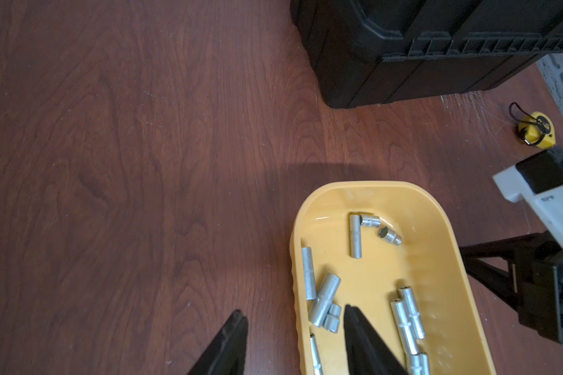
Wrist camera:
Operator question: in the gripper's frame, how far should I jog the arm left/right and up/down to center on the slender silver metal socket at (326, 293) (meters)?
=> In gripper coordinates, pointing the fingers straight at the slender silver metal socket at (326, 293) calls for a shift of 0.027m right and 0.090m down.
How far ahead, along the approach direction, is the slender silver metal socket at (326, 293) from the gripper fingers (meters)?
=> Approx. 0.081m.
